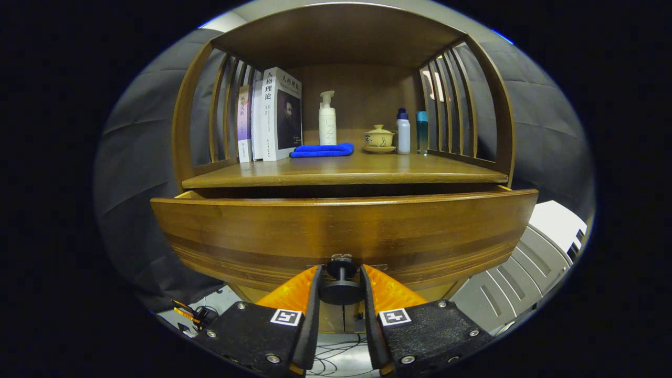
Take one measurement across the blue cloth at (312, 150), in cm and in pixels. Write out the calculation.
Physical size: about 14.4 cm
Opposite edges: (291, 152), (353, 148)
Size in the image = sqrt((353 - 291)^2 + (152 - 148)^2) = 62 px
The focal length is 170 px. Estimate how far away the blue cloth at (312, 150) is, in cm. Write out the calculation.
Depth = focal length * physical size / size in the image = 170 * 14.4 / 62 = 39.5 cm
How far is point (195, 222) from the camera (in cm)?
13.2
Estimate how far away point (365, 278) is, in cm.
10.6
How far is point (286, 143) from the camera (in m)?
0.39
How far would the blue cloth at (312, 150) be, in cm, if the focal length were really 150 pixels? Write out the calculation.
Depth = focal length * physical size / size in the image = 150 * 14.4 / 62 = 34.8 cm
